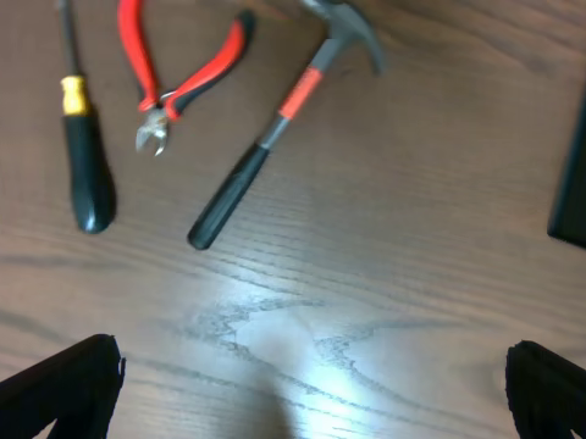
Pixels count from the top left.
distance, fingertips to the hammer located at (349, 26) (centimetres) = 21.7
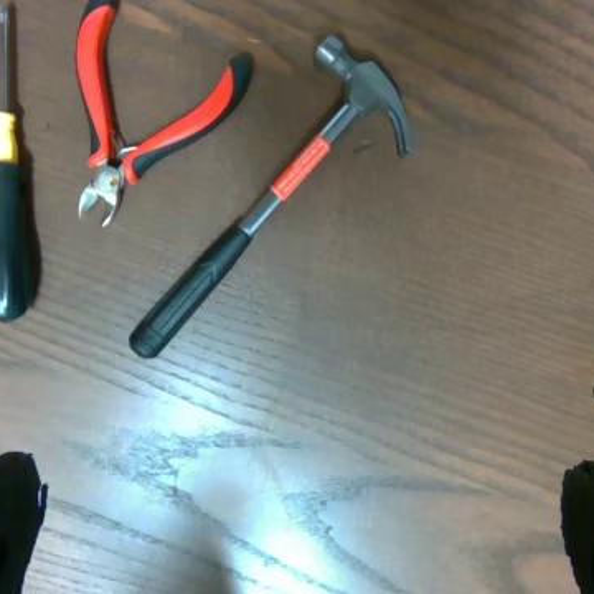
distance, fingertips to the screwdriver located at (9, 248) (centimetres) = 21.9
